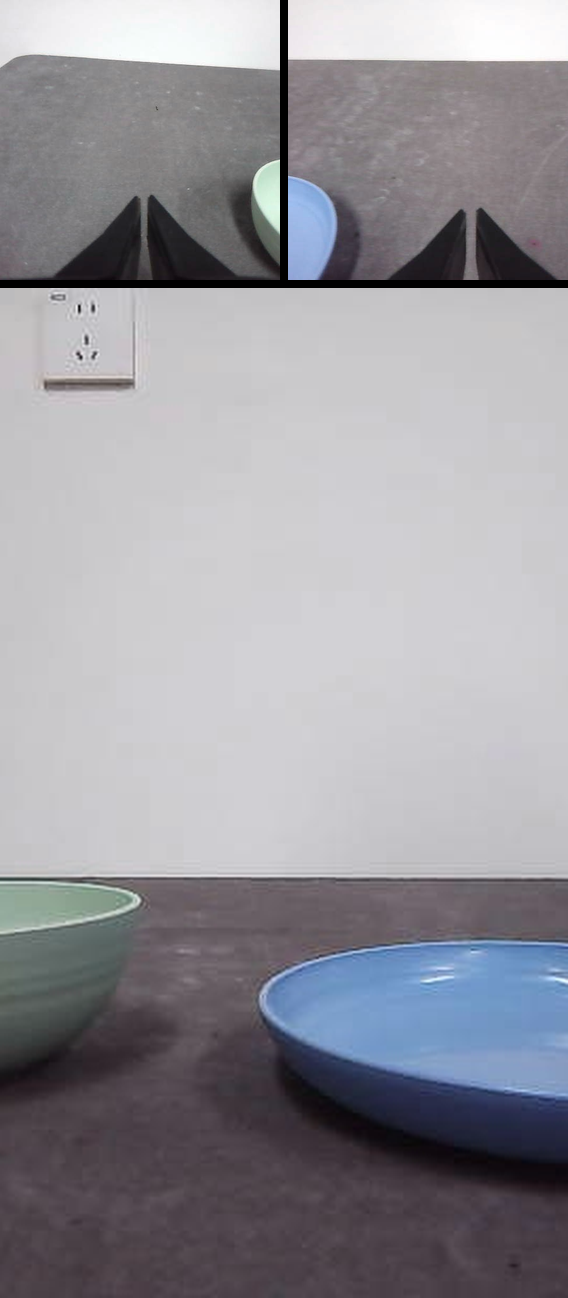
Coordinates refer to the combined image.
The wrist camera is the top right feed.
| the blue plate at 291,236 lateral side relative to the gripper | left |
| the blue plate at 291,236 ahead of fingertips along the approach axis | 11 cm |
